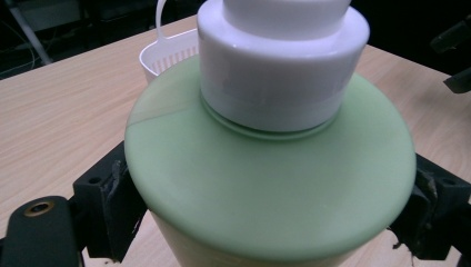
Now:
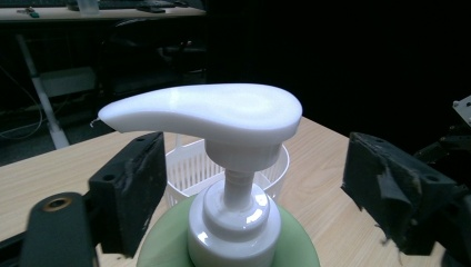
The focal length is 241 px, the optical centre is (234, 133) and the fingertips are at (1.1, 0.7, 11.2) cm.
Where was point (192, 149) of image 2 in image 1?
[179, 43]
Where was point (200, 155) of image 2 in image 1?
[188, 50]
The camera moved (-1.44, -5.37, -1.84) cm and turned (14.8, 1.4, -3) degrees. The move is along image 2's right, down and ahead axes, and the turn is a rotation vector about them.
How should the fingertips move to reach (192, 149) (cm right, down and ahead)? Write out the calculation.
Match in image 1: (179, 43)
Lens distortion: small
Without the rotation = (179, 43) rotated by (-14.8, -1.4, 3) degrees = (179, 106)
Disparity in y = 106 - 149 = -43 px
Pixels from centre = 106 - 133 = -27 px
Depth = (focal length * move down - pixels from centre * move ahead) / disparity = (241 * (-5.37) - (-27) * (-1.84)) / (-43) = (-1294.17 - 49.68) / (-43) = -1343.85 / (-43) = 31.3 cm
Right of the camera = (x - centre x) * depth / focal length = (192 - 234) * 31.3 / 241 = -5.5 cm
Down from the camera = (y - centre y) * depth / focal length = (149 - 133) * 31.3 / 241 = 2.1 cm
Offset = (right, down, depth) - fingertips = (-5.5, 2.1, 31.3) - (1.1, 0.7, 11.2) = (-6.6, 1.4, 20.1) cm
Is that point where the fingertips would close? no
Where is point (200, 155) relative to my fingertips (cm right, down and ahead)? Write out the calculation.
Match in image 1: (188, 50)
Lens distortion: small
Without the rotation = (188, 50) rotated by (-14.8, -1.4, 3) degrees = (187, 113)
Disparity in y = 113 - 155 = -42 px
Pixels from centre = 113 - 133 = -20 px
Depth = (focal length * move down - pixels from centre * move ahead) / disparity = (241 * (-5.37) - (-20) * (-1.84)) / (-42) = (-1294.17 - 36.8) / (-42) = -1330.97 / (-42) = 31.7 cm
Right of the camera = (x - centre x) * depth / focal length = (200 - 234) * 31.7 / 241 = -4.5 cm
Down from the camera = (y - centre y) * depth / focal length = (155 - 133) * 31.7 / 241 = 2.9 cm
Offset = (right, down, depth) - fingertips = (-4.5, 2.9, 31.7) - (1.1, 0.7, 11.2) = (-5.6, 2.2, 20.5) cm
Is that point where the fingertips would close? no
